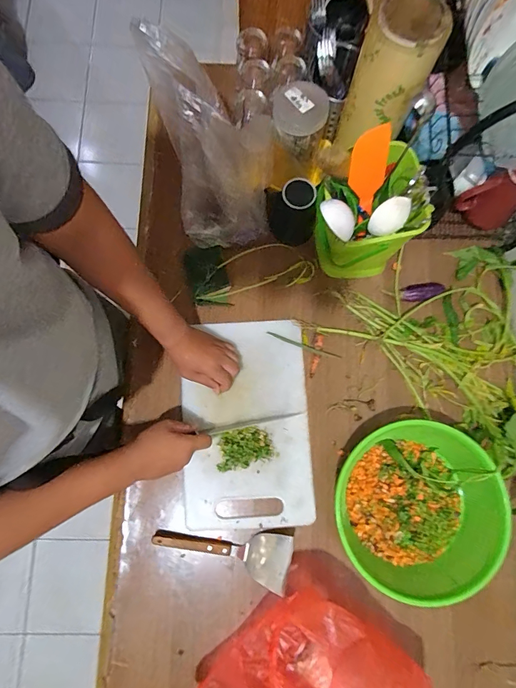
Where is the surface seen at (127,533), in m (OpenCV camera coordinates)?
(-0.223, 0.325, 0.630)

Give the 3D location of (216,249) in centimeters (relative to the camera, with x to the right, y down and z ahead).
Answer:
(-7.8, -17.9, 71.4)

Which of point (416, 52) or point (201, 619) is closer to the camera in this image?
point (416, 52)

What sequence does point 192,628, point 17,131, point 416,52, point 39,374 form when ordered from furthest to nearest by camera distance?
point 192,628 > point 416,52 > point 39,374 > point 17,131

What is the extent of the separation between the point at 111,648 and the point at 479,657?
0.614 m

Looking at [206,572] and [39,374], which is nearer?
[39,374]

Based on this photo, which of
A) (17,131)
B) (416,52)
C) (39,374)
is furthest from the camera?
(416,52)

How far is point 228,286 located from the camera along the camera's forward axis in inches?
28.16

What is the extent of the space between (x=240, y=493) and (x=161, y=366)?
0.897 feet

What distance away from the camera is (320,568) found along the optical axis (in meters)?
0.640

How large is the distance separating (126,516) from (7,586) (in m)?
1.123

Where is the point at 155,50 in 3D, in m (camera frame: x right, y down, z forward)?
(-0.142, -0.406, 0.526)

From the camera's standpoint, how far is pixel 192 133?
2.072 ft

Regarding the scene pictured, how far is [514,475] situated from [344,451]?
310 mm

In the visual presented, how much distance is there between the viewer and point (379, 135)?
1.733 ft

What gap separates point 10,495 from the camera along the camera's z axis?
42.3 centimetres

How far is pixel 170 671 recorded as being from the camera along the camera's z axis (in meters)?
0.588

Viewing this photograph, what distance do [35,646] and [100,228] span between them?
1.494 metres

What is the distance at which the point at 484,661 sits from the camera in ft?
1.999

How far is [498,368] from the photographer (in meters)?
0.720

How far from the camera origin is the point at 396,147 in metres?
0.601

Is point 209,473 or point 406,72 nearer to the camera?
point 406,72

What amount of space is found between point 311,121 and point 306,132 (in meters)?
0.020
